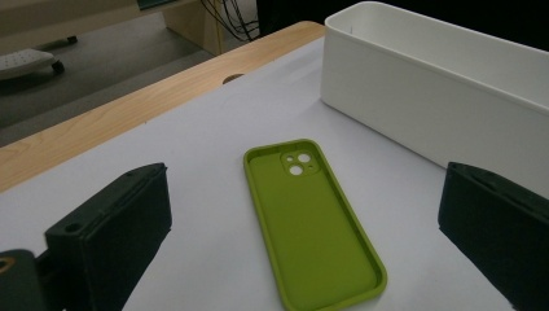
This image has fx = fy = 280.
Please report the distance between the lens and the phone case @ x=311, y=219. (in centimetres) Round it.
Approximately 23 centimetres.
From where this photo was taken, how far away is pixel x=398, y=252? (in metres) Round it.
About 0.22 metres from the camera.
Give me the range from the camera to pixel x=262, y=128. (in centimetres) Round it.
Its depth is about 31 centimetres.
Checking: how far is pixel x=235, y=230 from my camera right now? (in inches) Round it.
Somewhere near 9 inches.
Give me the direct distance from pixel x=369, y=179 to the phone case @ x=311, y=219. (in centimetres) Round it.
Just about 7 centimetres.
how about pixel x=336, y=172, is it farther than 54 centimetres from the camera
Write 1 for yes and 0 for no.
0
